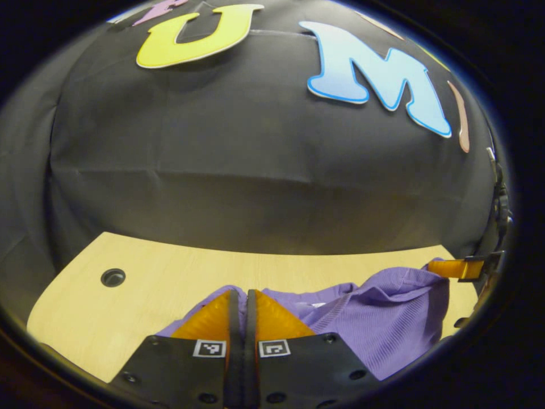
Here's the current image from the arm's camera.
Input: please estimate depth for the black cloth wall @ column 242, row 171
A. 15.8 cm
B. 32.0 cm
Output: B. 32.0 cm
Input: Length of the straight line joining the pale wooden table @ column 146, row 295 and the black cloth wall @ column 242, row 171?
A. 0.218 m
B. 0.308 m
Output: B. 0.308 m
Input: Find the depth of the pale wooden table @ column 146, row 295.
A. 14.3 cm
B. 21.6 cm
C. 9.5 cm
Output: B. 21.6 cm
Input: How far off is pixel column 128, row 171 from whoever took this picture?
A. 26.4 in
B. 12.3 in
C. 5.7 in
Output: B. 12.3 in
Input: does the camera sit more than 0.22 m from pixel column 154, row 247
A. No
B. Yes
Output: B. Yes
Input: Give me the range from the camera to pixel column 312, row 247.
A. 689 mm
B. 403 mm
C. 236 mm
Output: B. 403 mm
